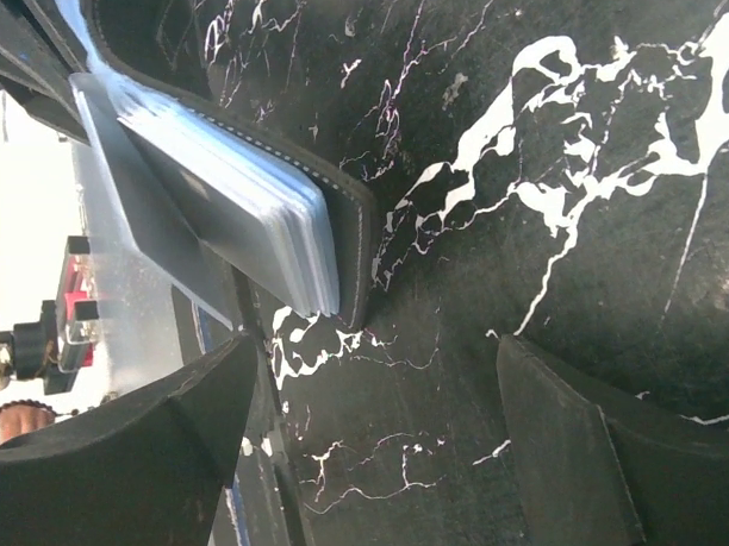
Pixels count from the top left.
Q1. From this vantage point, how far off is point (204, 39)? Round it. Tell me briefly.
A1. The depth is 0.36 m.

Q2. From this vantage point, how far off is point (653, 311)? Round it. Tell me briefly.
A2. The depth is 0.12 m.

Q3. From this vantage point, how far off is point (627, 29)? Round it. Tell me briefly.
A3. The depth is 0.12 m.

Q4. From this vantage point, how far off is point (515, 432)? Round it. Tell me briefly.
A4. The depth is 0.13 m.

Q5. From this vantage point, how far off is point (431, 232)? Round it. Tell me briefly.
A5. The depth is 0.18 m.

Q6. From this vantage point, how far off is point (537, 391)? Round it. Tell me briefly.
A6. The depth is 0.11 m.

